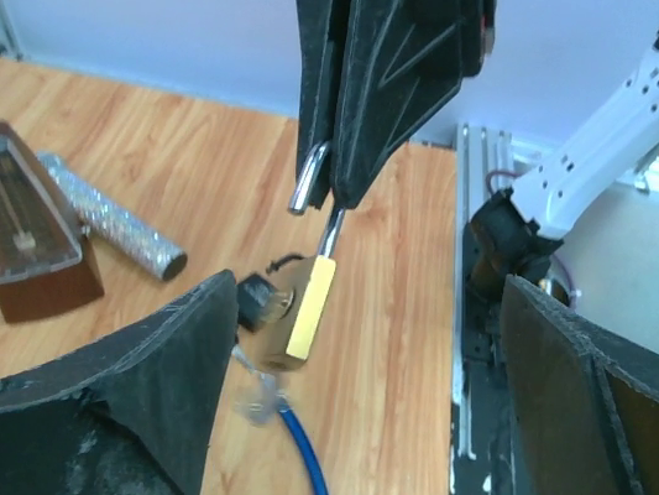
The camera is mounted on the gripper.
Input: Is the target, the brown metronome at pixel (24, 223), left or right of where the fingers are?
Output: Relative to the end effector, the brown metronome at pixel (24, 223) falls on the left.
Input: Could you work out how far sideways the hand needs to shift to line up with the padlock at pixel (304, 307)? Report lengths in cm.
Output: The side offset from the fingertips to the padlock at pixel (304, 307) works out to 1.7 cm to the left.
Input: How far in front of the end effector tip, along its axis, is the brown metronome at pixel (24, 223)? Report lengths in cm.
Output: To be level with the brown metronome at pixel (24, 223), the gripper must still advance 21.4 cm.
